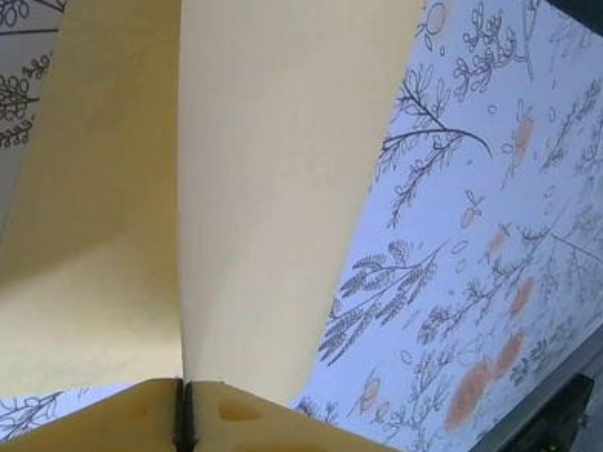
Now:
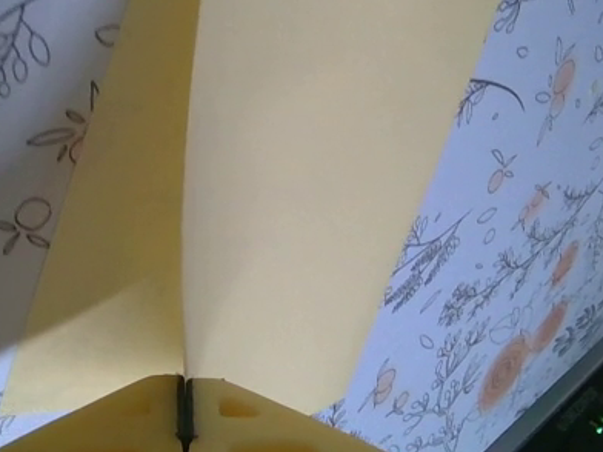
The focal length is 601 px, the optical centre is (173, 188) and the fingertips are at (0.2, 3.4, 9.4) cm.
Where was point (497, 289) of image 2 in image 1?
[465, 315]
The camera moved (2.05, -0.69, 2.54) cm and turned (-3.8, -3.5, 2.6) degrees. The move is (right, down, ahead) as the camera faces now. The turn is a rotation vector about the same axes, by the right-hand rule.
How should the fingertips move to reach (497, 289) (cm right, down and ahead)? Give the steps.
In image 1: (465, 315)
Lens distortion: small
Without the rotation = (465, 315) rotated by (3.8, 3.5, -2.6) degrees = (513, 263)
Parallax in y = 263 - 289 = -26 px
Pixels from centre = 263 - 188 = 75 px
Depth = (focal length * move down - pixels from centre * move ahead) / parallax = (601 * (-0.69) - 75 * 2.54) / (-26) = (-414.69 - 190.5) / (-26) = -605.19 / (-26) = 23.3 cm
Right of the camera: about 12.7 cm
Down from the camera: about 4.0 cm
Offset = (right, down, depth) - fingertips = (12.7, 4.0, 23.3) - (0.2, 3.4, 9.4) = (12.5, 0.6, 13.9) cm
Would closing now pinch that exact spot? no
